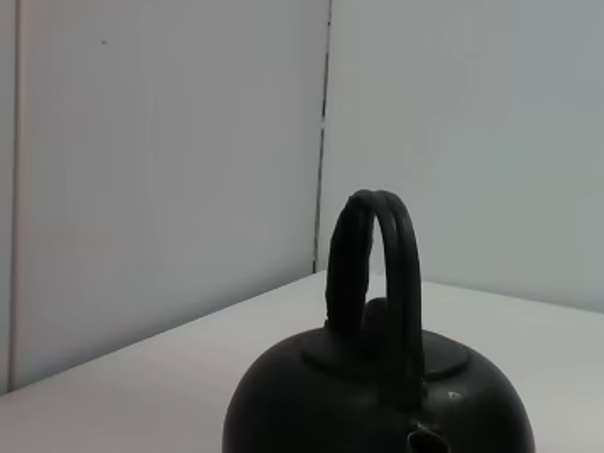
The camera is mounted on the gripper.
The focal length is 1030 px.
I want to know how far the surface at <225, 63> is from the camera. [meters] approximately 0.777 meters
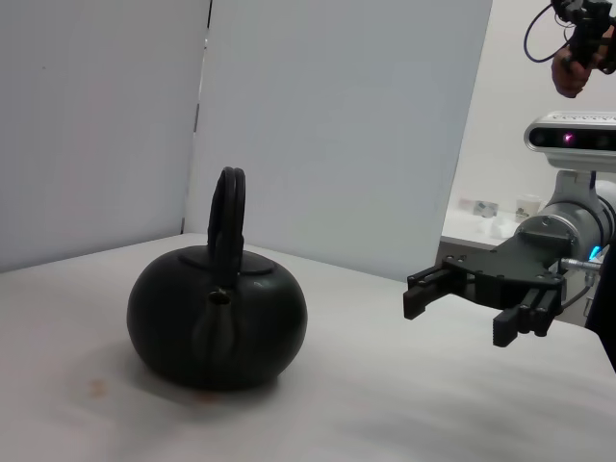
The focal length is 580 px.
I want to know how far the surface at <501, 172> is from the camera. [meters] approximately 2.270 meters
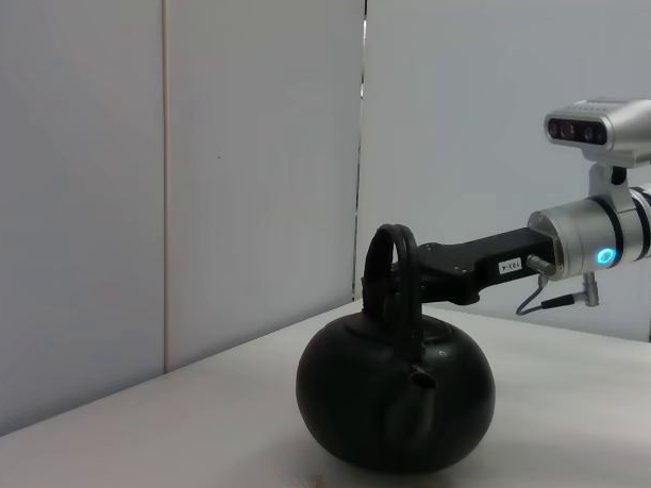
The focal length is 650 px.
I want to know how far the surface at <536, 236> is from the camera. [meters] approximately 0.477 meters
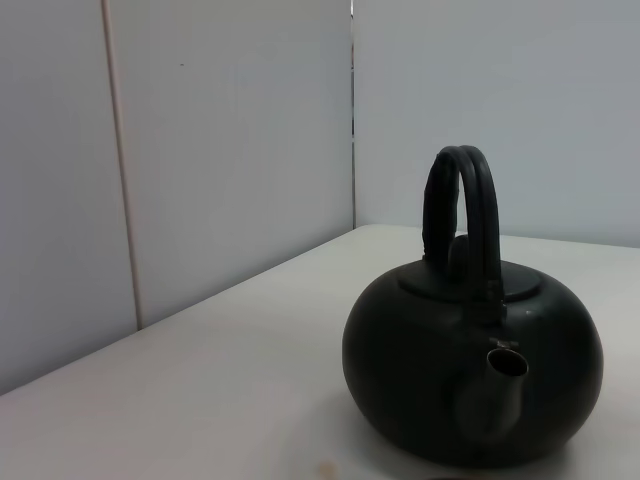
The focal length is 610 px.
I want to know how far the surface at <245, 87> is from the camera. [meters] approximately 0.586 meters
